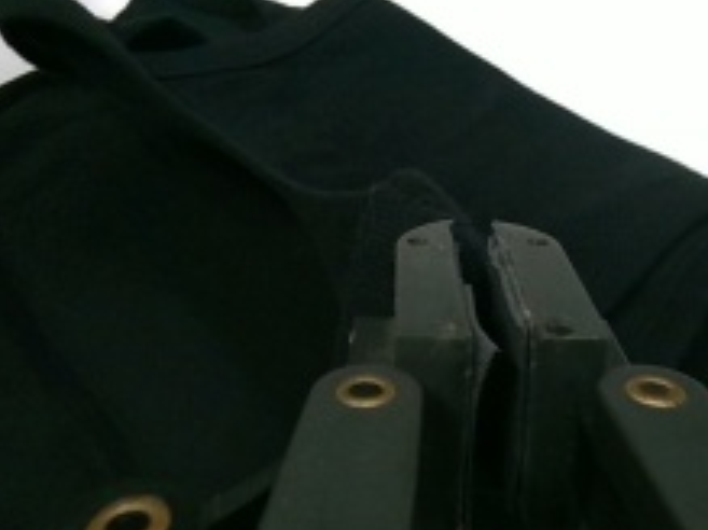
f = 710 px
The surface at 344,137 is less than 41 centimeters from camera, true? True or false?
True.
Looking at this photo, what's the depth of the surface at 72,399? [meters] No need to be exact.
Approximately 0.24 meters.
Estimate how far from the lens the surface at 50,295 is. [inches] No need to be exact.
Approximately 10 inches.
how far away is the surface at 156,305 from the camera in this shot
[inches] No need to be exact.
Approximately 10 inches.
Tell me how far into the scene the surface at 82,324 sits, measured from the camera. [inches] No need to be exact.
Approximately 10 inches.
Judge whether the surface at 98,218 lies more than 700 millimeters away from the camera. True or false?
False.
